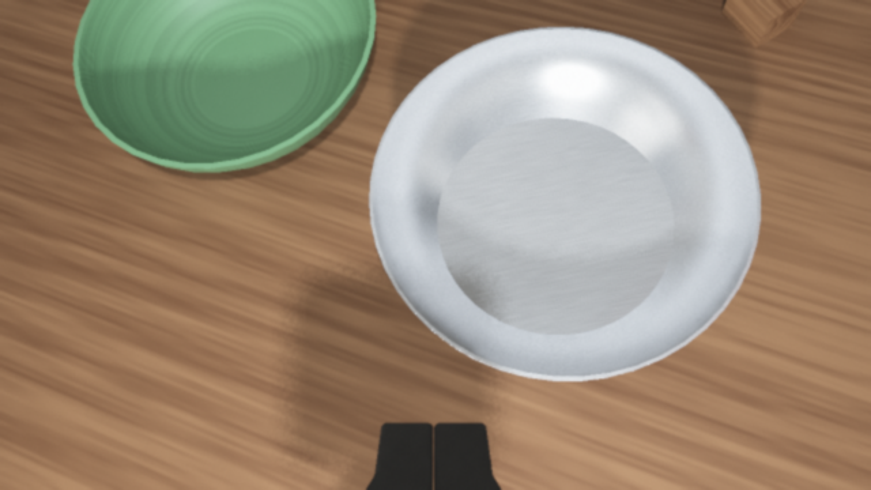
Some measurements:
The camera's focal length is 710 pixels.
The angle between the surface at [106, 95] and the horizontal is 62 degrees.
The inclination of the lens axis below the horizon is 69 degrees.
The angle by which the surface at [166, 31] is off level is 39 degrees.
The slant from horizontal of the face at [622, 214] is 0 degrees.
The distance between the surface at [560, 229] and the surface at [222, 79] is 9.0 inches.
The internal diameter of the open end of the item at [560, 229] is 7.3 inches.
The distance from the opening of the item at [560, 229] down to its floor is 1.7 inches.
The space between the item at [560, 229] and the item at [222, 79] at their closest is 1.1 inches.
